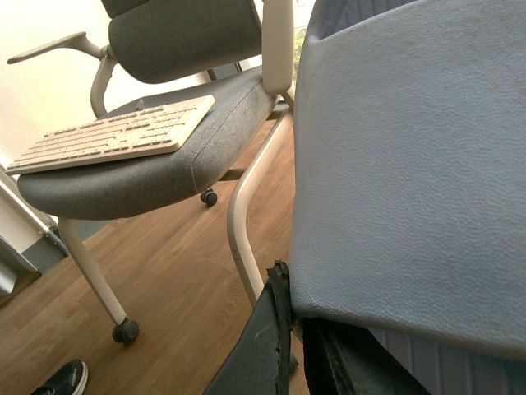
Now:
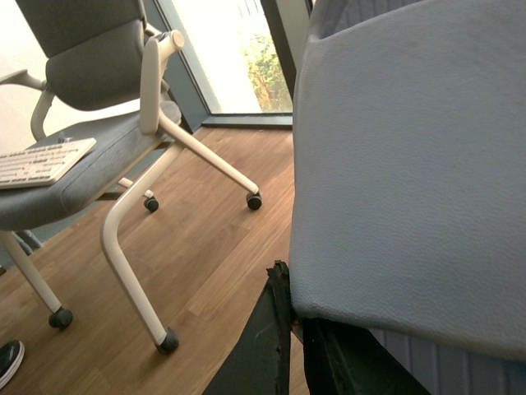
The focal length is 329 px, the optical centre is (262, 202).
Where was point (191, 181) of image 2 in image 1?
hidden
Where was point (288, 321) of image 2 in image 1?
on the gripper
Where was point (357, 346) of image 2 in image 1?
on the gripper
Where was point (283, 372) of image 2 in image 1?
on the gripper
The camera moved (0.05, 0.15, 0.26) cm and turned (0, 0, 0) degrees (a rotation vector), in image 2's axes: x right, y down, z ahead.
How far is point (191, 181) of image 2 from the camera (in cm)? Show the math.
Same point in image 1: hidden, so can't triangulate
Depth by eye ≈ 146.9 cm
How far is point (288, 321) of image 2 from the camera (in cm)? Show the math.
Same point in image 1: it moves with the camera, so can't triangulate
Depth by eye ≈ 7.1 cm
